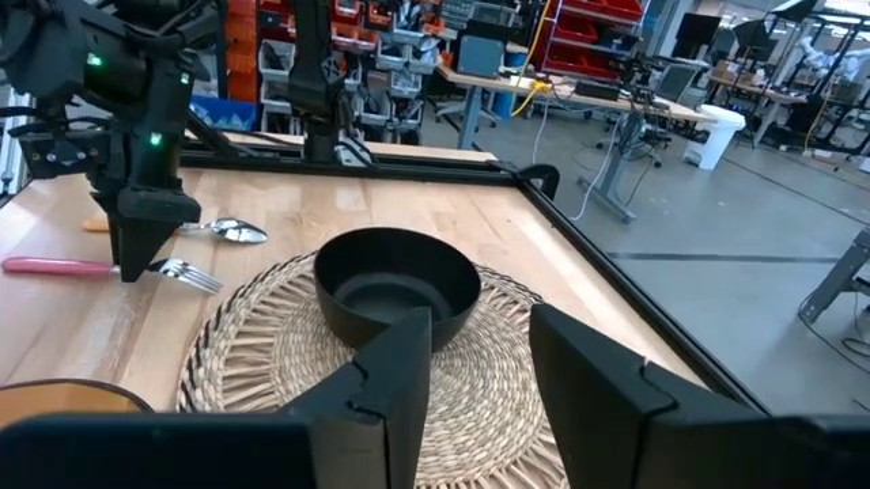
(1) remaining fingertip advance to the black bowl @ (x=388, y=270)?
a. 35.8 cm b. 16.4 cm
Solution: a.
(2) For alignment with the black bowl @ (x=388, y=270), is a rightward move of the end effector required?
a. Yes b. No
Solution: b.
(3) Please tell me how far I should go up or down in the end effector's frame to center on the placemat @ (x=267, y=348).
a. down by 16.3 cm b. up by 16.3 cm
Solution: a.
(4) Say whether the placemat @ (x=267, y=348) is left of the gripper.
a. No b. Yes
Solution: b.
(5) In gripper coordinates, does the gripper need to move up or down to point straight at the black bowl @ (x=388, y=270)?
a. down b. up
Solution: a.
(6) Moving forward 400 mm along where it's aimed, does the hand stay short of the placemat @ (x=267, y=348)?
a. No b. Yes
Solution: a.
